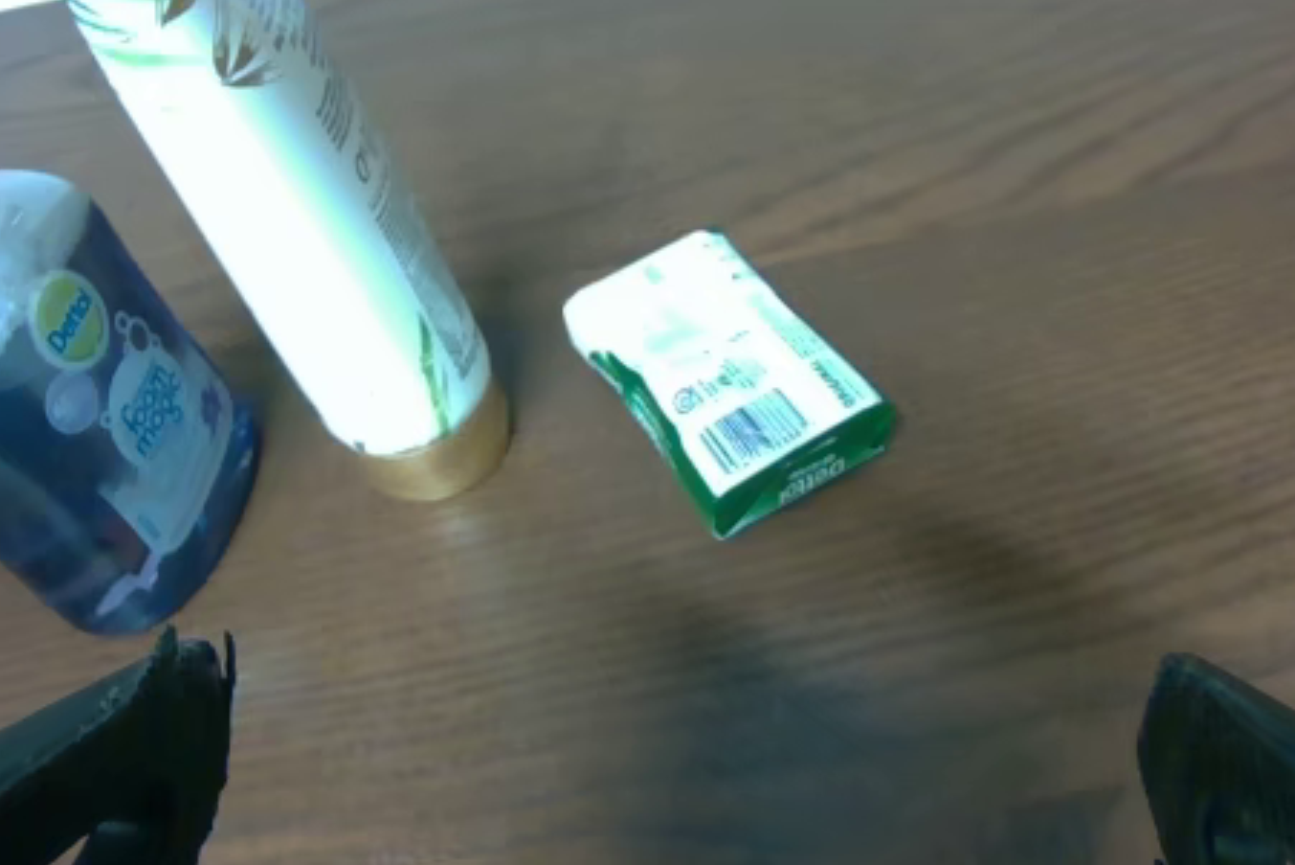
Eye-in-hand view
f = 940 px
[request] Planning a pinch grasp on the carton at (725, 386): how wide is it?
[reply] Around 52mm
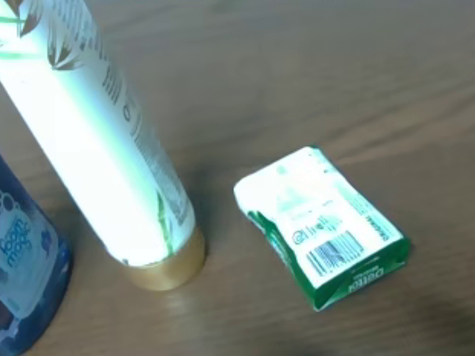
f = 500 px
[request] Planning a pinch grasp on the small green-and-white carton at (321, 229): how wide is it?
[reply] Around 53mm
